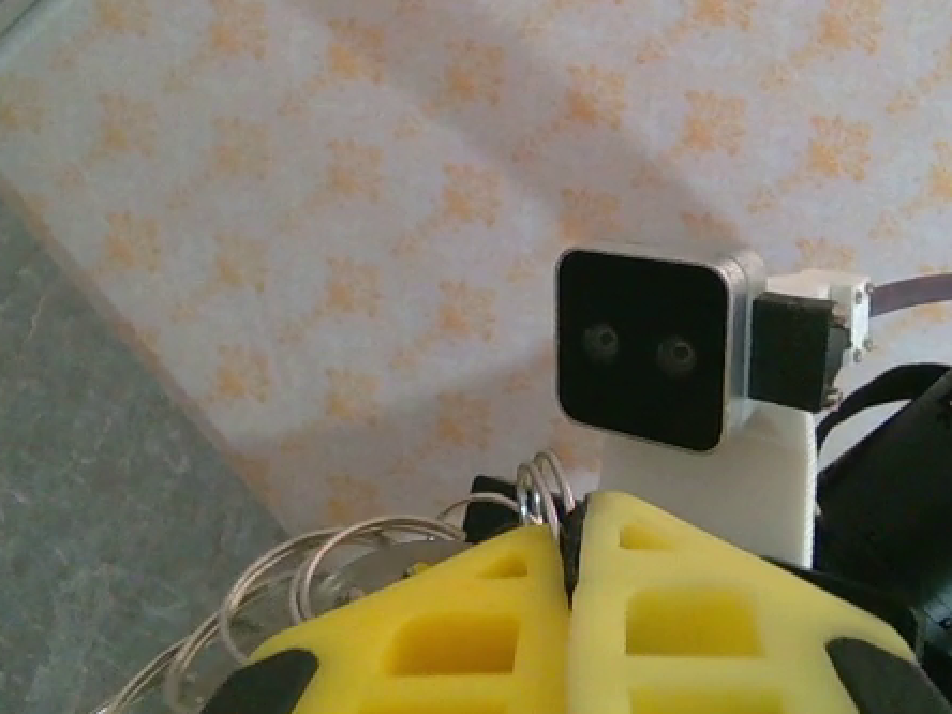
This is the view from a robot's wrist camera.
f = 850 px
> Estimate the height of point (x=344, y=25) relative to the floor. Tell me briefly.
It's 28.6 centimeters up.
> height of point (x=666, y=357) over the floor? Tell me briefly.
It's 40.0 centimeters up.
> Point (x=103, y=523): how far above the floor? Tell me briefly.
Its height is 0.0 centimeters.
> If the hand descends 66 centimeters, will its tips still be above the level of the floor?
no
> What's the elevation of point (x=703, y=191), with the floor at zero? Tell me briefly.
It's 42.8 centimeters up.
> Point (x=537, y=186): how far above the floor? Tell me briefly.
It's 32.8 centimeters up.
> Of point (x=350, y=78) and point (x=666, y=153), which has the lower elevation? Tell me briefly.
It's point (x=350, y=78).
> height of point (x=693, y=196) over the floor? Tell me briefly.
It's 41.9 centimeters up.
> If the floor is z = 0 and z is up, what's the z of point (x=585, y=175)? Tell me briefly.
It's 36.3 centimeters up.
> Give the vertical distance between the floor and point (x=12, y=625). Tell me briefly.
Its height is 0.0 centimeters.
